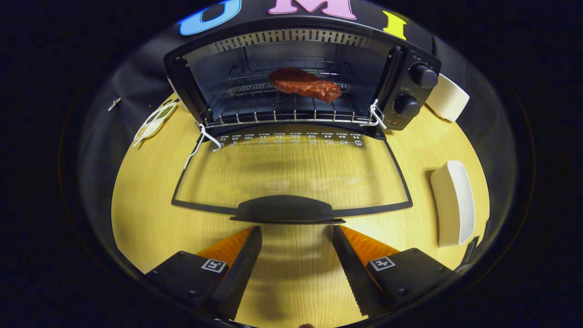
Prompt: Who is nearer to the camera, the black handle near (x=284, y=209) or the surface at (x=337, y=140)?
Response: black handle near (x=284, y=209)

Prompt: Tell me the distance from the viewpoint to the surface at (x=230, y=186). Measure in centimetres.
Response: 18

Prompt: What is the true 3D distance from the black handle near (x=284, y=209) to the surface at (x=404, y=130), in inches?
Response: 11

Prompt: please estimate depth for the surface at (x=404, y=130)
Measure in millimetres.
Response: 229

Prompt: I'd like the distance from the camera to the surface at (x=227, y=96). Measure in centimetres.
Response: 23

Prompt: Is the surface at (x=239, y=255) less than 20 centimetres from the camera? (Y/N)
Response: Y

